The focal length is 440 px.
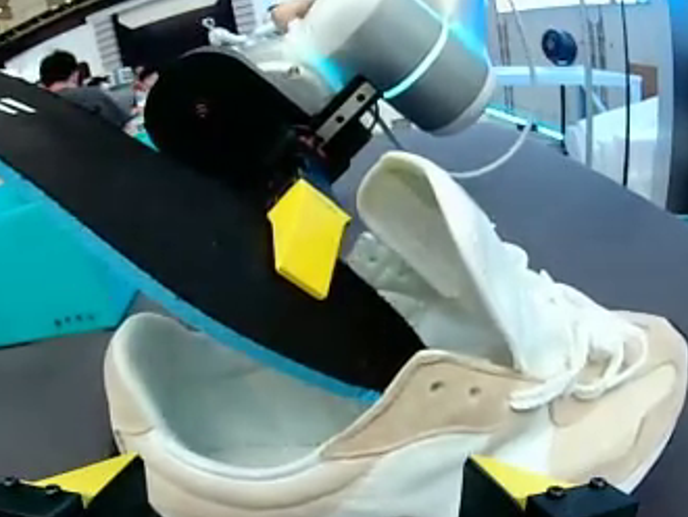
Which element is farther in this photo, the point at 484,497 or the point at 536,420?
the point at 536,420

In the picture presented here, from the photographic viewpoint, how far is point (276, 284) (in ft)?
0.45

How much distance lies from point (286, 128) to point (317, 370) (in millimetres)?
141

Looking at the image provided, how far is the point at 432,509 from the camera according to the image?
13.4cm

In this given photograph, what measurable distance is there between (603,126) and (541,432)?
6.869 ft

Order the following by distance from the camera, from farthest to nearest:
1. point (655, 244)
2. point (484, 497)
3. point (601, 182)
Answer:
point (601, 182)
point (655, 244)
point (484, 497)

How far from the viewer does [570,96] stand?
3.35m

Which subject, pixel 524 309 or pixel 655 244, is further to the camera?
pixel 655 244

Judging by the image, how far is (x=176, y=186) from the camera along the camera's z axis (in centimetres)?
13.6

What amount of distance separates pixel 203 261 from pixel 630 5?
11.514 ft

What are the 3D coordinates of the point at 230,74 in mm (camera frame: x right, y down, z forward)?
(-57, -96, 209)

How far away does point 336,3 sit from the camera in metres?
0.31

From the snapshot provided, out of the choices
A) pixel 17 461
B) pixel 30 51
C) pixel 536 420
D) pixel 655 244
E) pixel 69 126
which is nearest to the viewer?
pixel 69 126

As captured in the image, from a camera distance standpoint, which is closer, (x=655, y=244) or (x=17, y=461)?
(x=17, y=461)

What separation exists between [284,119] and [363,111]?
0.04m

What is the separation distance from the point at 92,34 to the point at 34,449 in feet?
26.03

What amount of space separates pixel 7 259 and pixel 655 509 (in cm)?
52.0

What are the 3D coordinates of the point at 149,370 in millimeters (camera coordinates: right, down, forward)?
(-69, 39, 142)

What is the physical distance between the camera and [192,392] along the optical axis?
15.5 centimetres

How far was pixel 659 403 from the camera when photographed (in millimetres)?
155

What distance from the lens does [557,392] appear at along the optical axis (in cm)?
13.4

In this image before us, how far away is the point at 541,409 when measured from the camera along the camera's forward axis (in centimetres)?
13.9

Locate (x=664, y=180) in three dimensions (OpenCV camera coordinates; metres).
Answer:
(1.449, -0.381, 1.588)
